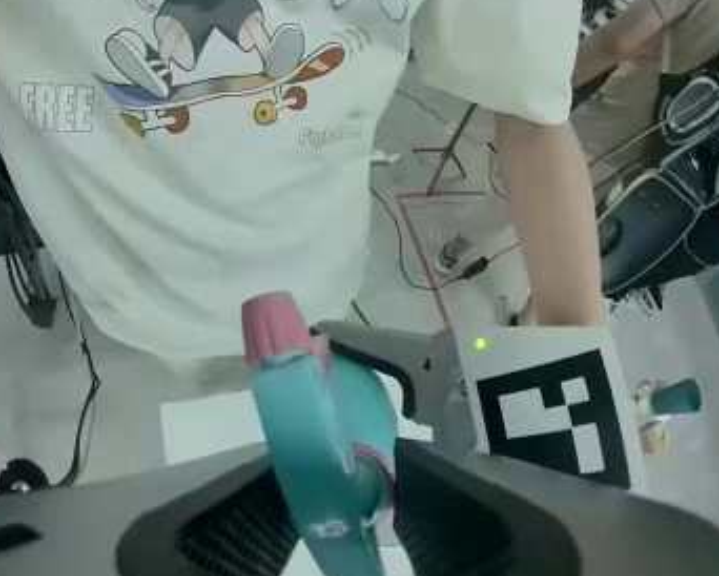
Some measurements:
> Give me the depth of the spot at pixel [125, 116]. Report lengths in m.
0.128 metres from the camera.
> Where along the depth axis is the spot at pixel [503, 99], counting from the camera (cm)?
The camera is 22.2 centimetres from the spot at pixel [503, 99].
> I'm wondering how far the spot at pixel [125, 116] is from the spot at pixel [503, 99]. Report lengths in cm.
26.3 centimetres
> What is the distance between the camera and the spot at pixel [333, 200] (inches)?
It's 10.1 inches away.
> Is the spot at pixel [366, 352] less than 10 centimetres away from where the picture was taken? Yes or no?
No.
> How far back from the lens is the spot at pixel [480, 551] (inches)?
Depth: 2.5 inches.
